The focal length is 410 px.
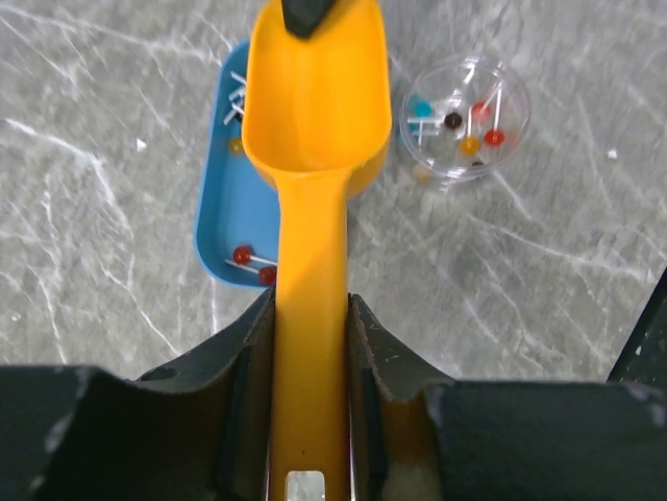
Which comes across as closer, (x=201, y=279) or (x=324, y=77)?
(x=324, y=77)

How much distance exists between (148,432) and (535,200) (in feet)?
1.081

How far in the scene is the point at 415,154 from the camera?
32.6 centimetres

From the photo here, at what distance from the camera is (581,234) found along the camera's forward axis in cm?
31.1

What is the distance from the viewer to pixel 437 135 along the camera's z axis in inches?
12.85

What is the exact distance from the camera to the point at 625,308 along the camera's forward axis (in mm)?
303

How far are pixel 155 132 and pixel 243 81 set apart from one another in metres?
0.090

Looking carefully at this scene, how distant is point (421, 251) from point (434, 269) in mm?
17

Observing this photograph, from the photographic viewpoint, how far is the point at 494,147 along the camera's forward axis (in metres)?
0.319

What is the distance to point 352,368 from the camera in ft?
0.368

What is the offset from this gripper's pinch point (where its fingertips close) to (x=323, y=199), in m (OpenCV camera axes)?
(0.003, -0.036, -0.012)

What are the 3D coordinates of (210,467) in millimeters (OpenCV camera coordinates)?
(-20, 34, 65)

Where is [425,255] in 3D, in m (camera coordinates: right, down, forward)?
(0.073, 0.002, 0.318)

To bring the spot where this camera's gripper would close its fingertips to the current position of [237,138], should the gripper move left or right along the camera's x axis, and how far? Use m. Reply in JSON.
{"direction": "left", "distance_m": 0.070}

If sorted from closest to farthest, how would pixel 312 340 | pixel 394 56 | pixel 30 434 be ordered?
pixel 30 434, pixel 312 340, pixel 394 56

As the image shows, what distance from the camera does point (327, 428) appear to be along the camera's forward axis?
11.3 centimetres

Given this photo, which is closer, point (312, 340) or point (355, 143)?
point (312, 340)

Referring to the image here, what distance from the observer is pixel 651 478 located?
0.030 m

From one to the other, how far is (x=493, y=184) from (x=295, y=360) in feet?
0.848

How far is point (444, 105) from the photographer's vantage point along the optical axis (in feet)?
1.078

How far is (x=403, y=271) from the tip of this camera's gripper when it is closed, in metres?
0.180

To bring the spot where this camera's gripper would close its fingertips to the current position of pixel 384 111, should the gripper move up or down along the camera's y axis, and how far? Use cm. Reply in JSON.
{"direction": "up", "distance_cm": 7.2}

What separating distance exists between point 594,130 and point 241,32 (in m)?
0.301

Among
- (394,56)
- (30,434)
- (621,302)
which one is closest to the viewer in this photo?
(30,434)

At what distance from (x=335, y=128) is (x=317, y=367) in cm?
10.3

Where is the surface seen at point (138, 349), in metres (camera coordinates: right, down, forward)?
(-0.157, 0.077, 0.328)

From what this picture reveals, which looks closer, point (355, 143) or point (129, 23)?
point (355, 143)
